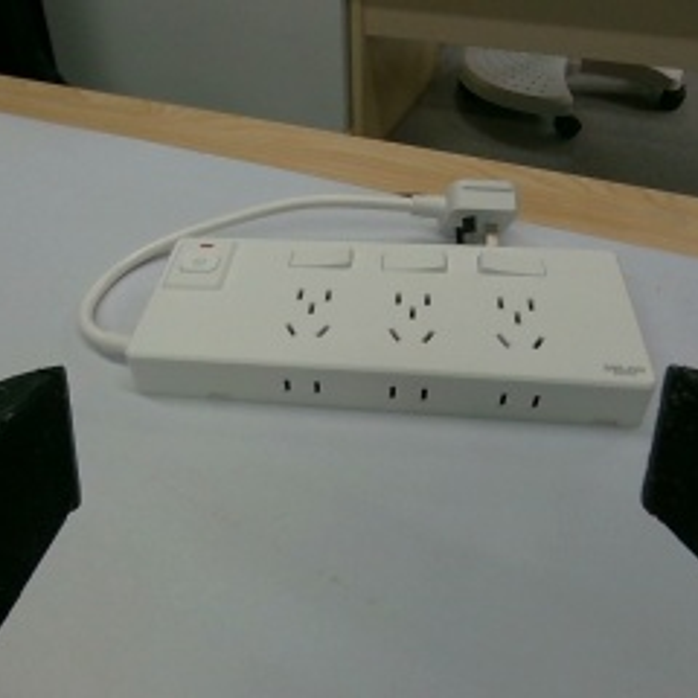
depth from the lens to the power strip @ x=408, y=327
approx. 26.7cm

